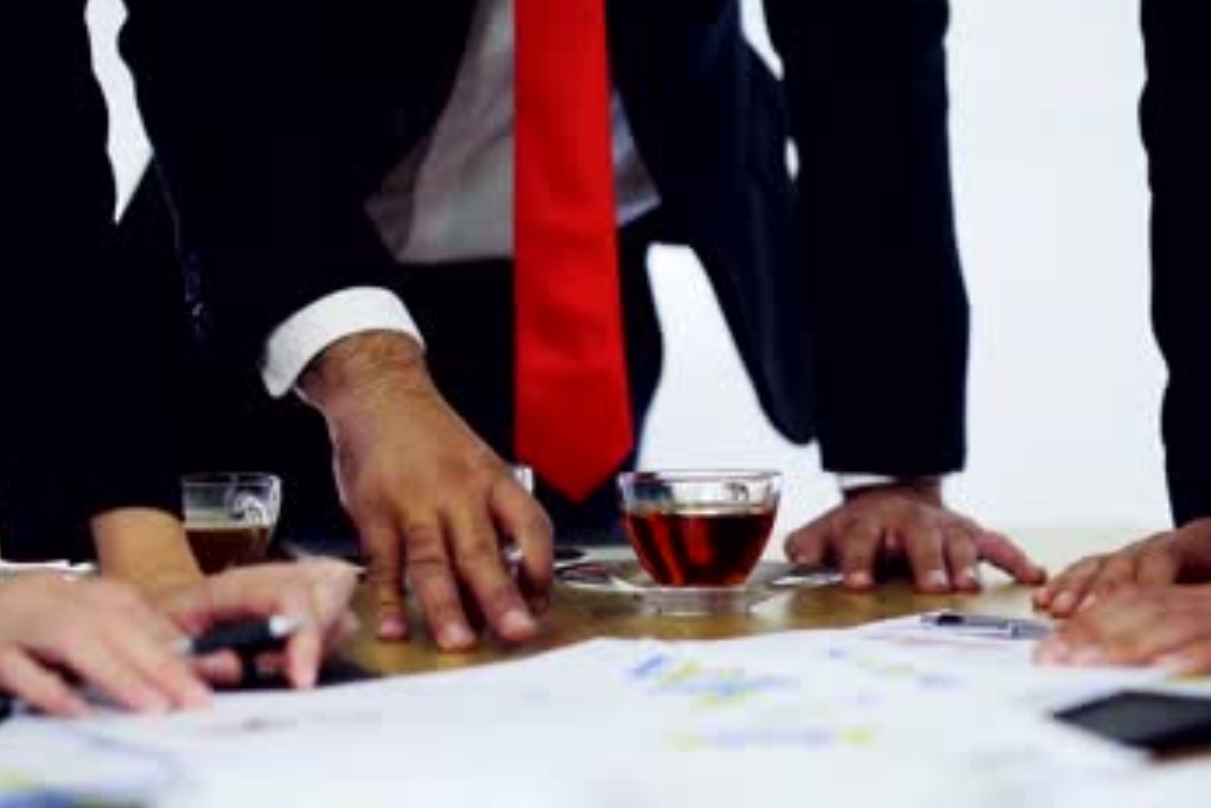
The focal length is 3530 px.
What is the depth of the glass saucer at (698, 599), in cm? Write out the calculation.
Edges: (559, 580), (837, 584)
Real size ≈ 14.7 cm
Apparent size = sqrt((837 - 559)^2 + (584 - 580)^2) = 278 px
Depth = focal length * real size / apparent size = 3530 * 14.7 / 278 = 186.7 cm
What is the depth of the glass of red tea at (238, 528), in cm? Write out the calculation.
Edges: (182, 511), (281, 511)
Real size ≈ 5.5 cm
Apparent size = 281 - 182 = 99 px
Depth = focal length * real size / apparent size = 3530 * 5.5 / 99 = 196.1 cm
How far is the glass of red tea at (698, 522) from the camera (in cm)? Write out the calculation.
Edges: (621, 511), (778, 511)
Real size ≈ 8.2 cm
Apparent size = 778 - 621 = 157 px
Depth = focal length * real size / apparent size = 3530 * 8.2 / 157 = 184.4 cm
